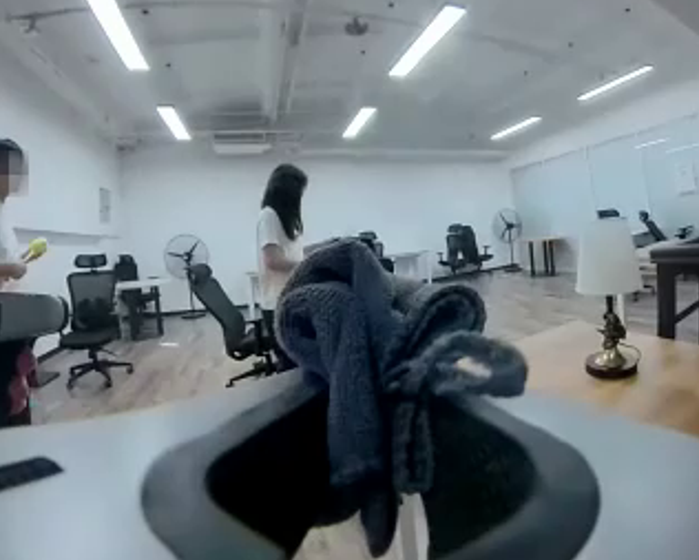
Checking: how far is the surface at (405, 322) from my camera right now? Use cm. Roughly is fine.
9
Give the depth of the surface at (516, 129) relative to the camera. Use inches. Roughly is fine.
198
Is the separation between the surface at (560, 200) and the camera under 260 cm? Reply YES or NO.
NO.
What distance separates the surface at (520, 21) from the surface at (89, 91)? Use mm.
5605
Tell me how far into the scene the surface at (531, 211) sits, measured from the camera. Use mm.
5588
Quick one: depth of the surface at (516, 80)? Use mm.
4322
